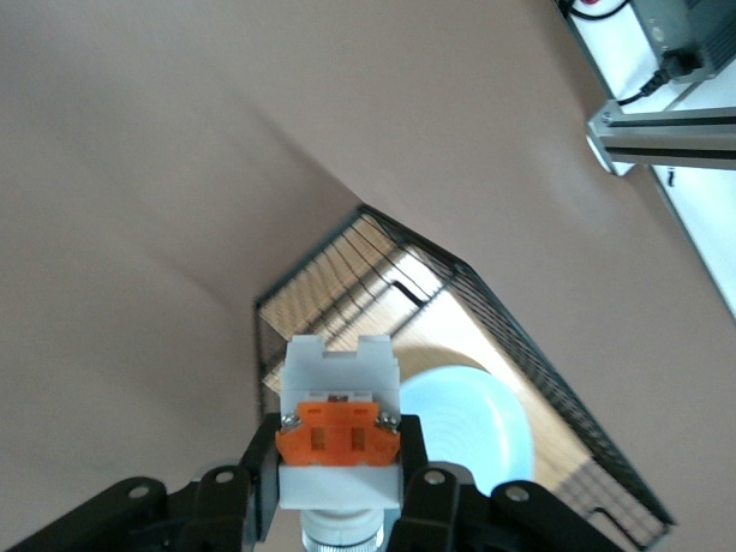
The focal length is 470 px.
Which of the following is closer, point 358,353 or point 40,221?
point 358,353

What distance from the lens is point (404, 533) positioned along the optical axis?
3.47 inches

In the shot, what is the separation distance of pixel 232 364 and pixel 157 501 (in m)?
0.41

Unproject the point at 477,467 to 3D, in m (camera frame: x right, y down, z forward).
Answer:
(0.094, 0.165, 0.397)

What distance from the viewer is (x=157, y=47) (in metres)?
0.41

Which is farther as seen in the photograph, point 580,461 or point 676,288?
point 676,288

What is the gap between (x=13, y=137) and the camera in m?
0.40

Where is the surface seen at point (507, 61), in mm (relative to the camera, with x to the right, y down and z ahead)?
(144, -222, 481)

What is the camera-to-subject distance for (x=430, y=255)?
0.29 m

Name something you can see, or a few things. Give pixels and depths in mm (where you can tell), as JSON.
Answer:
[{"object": "red button", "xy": [337, 438], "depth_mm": 136}, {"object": "tray", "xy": [342, 276]}]

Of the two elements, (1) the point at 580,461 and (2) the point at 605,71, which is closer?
(1) the point at 580,461

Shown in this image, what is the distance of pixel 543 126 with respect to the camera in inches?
20.09

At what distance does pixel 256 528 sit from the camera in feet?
0.40

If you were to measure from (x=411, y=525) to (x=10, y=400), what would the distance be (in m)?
0.53

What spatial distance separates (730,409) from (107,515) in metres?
0.88

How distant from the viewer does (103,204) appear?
43.2cm

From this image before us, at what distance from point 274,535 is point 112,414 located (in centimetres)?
25.4

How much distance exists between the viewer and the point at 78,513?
10.1cm
